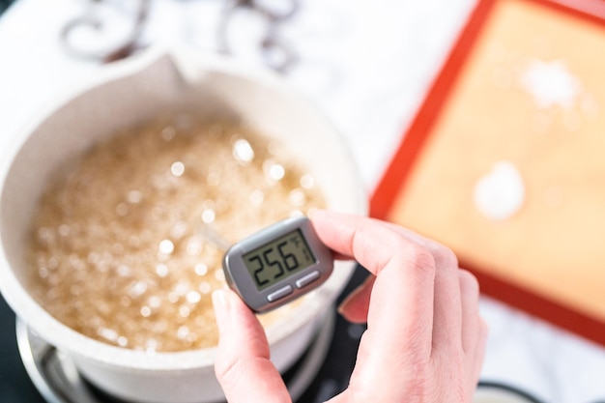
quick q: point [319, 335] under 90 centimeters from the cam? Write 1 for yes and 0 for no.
1
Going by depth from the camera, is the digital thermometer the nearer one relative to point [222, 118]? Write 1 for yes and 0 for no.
1
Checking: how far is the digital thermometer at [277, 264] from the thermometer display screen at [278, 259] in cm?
approx 0.2 centimeters
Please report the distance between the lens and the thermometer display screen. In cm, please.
Approximately 44.9 centimeters.
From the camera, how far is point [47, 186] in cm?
About 51.5 centimeters from the camera.
